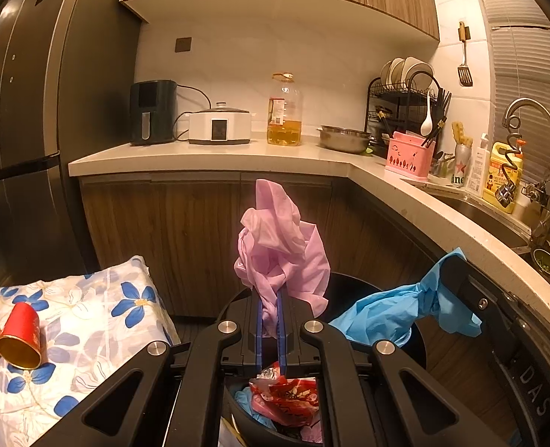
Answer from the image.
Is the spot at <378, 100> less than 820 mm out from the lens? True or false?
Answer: false
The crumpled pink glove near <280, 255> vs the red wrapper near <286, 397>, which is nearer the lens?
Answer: the crumpled pink glove
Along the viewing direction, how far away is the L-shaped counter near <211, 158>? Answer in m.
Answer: 0.636 m
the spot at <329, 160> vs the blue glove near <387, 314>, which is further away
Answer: the spot at <329, 160>
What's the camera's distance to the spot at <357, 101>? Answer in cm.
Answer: 111.9 cm
